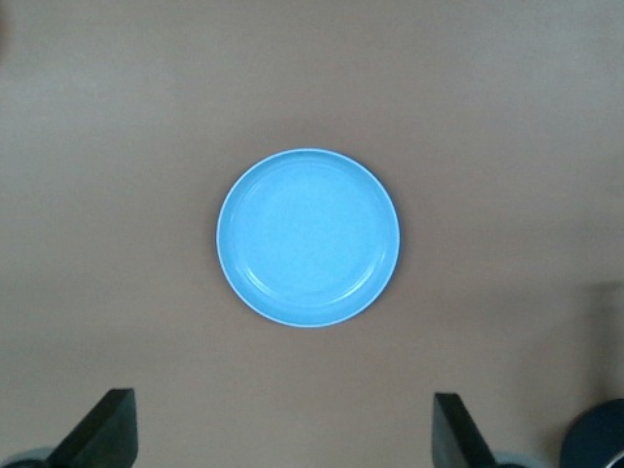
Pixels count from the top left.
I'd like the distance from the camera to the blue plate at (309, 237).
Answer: 0.561 m.
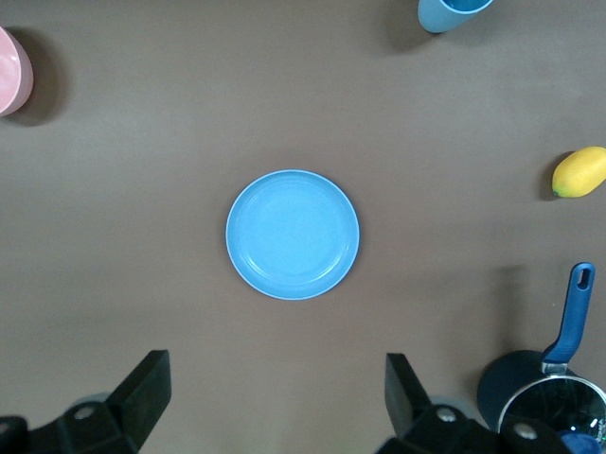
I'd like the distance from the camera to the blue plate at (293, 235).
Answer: 0.557 m.
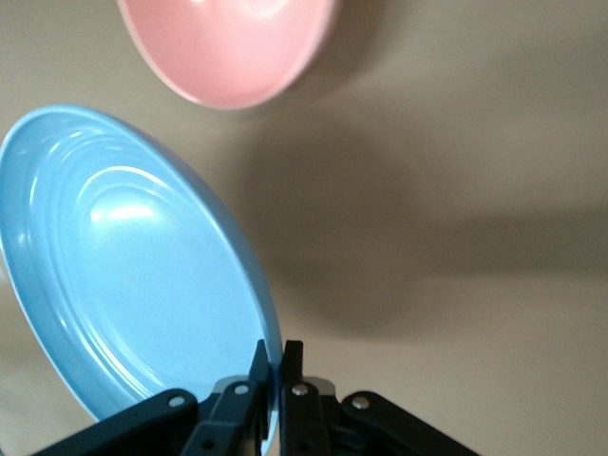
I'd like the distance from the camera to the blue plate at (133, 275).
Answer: 0.189 m.
